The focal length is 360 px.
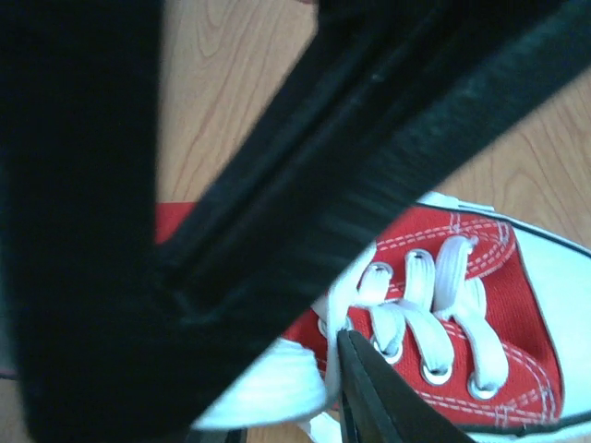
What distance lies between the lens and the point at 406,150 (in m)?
0.032

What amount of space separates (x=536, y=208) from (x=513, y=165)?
0.026 m

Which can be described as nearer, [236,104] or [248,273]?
[248,273]

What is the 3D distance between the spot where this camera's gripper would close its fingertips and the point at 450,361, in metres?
0.045

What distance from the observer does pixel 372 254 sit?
0.435 feet

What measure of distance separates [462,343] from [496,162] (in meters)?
0.129

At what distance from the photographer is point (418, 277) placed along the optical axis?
120 mm

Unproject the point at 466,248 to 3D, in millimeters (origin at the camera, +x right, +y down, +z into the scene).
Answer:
(60, 9, 123)

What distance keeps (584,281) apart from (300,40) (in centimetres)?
19.2

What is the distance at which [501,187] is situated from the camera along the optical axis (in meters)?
0.190

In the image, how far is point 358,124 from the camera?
35 millimetres

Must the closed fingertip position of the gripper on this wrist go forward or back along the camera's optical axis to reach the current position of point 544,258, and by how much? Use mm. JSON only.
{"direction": "forward", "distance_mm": 34}

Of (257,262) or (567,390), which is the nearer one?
(257,262)

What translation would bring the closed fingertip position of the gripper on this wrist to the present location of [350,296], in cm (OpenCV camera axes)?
(1.7, -1.2, 1.7)

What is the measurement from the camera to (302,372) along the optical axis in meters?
0.070

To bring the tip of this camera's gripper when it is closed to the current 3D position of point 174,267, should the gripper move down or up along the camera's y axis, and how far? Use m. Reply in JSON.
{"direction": "up", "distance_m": 0.029}

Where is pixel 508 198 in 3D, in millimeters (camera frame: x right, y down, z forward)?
(113, -13, 187)

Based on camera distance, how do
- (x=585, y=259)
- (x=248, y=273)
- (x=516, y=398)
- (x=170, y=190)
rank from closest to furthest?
1. (x=248, y=273)
2. (x=516, y=398)
3. (x=585, y=259)
4. (x=170, y=190)

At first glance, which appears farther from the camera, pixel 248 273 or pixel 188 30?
pixel 188 30

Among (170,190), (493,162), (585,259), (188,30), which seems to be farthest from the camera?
(188,30)

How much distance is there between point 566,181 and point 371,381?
0.638 feet

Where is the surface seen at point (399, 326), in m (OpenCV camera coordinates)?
(0.031, 0.029, 0.103)

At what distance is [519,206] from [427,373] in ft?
0.417

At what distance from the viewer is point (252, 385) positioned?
0.061m

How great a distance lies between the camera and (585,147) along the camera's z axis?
206mm

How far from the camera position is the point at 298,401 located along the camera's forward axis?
0.066m
